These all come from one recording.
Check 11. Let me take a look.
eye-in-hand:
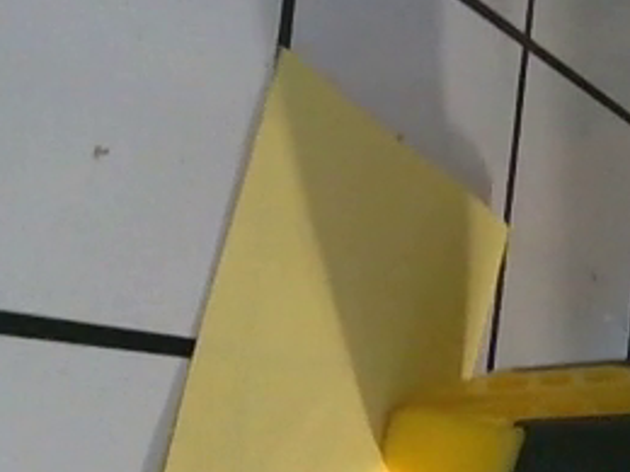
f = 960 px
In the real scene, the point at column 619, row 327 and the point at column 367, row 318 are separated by 15.0 centimetres, point to point.
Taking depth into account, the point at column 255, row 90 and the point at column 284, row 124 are 1.1 centimetres apart.
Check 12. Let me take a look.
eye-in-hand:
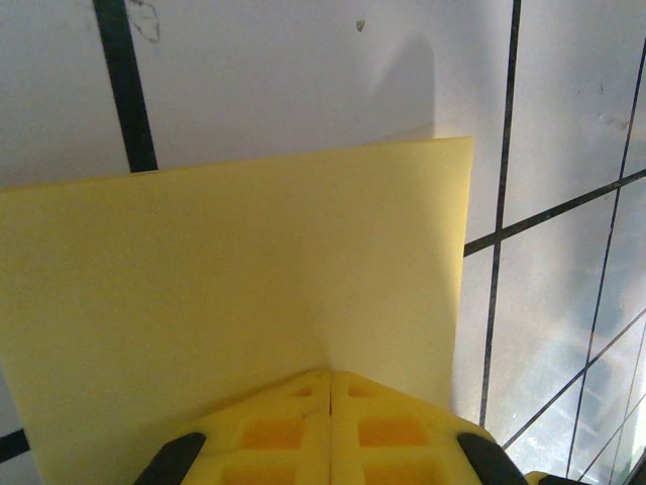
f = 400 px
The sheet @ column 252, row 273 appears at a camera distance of 7.4 centimetres.
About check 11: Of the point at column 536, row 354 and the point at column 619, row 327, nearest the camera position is the point at column 536, row 354.
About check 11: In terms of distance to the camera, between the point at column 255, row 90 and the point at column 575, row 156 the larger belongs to the point at column 575, row 156.
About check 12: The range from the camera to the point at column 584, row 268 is 17.8 centimetres.
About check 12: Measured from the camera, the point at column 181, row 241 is 6.4 centimetres away.
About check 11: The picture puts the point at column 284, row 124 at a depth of 20.3 centimetres.
